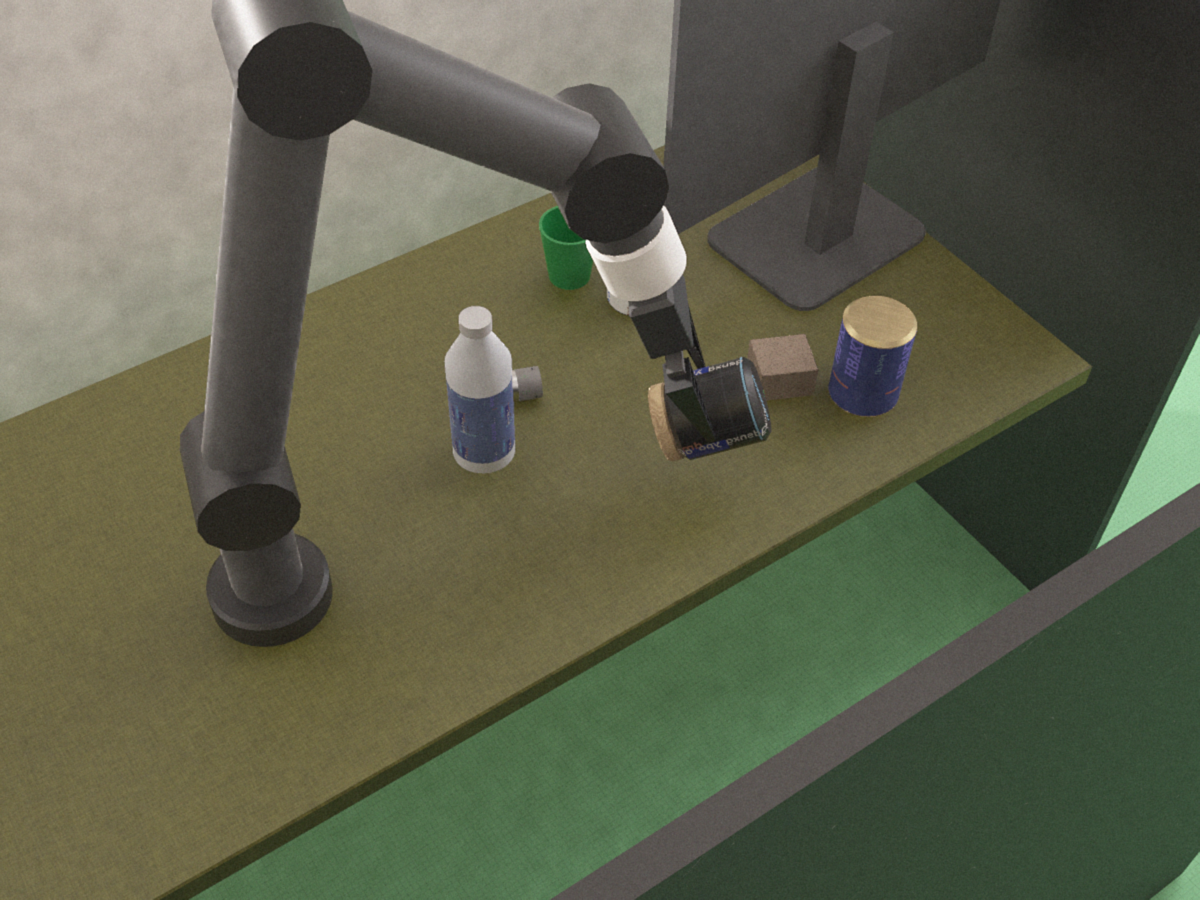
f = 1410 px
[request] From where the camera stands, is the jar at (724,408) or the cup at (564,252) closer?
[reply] The jar
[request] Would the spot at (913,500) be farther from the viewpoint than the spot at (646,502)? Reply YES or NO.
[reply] YES
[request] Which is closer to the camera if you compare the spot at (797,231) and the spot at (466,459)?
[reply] The spot at (466,459)
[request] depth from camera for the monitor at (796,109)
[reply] 4.8 ft
